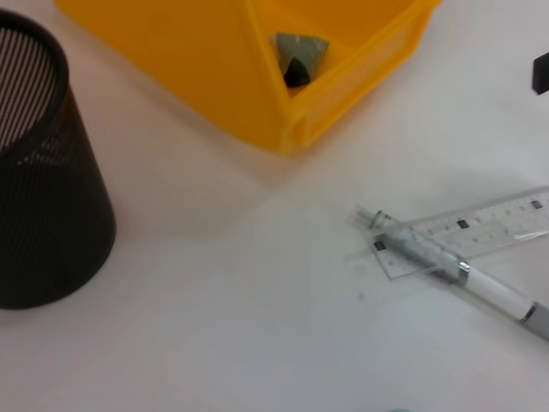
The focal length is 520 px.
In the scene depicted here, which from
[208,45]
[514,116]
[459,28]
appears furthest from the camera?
[459,28]

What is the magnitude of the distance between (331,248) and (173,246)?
0.081m

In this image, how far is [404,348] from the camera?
242 millimetres

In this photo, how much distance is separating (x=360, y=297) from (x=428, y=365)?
4.2cm

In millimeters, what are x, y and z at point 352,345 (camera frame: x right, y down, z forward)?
(38, 63, 241)

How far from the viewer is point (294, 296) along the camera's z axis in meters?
0.253

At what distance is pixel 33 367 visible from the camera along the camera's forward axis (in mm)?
227

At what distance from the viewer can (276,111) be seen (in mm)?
238

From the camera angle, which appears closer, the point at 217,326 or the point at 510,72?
the point at 217,326

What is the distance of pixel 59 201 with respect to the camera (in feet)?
0.654

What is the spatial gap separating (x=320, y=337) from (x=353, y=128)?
139 mm

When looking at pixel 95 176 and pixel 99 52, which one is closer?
pixel 95 176

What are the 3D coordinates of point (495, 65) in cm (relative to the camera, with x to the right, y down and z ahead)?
(15.7, -9.9, 36.5)

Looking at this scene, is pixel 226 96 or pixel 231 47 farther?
pixel 226 96

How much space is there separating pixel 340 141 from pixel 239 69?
0.314ft

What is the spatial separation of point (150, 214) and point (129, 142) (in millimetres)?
52

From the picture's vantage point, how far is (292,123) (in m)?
0.237

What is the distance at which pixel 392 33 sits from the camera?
10.98 inches

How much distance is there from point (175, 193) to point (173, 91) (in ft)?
0.228

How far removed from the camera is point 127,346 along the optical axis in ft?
0.769

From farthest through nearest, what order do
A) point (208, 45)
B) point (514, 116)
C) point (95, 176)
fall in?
point (514, 116) > point (208, 45) > point (95, 176)

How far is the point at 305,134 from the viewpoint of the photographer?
25.7 centimetres

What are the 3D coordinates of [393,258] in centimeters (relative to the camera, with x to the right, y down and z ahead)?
(6.3, 2.6, 26.7)
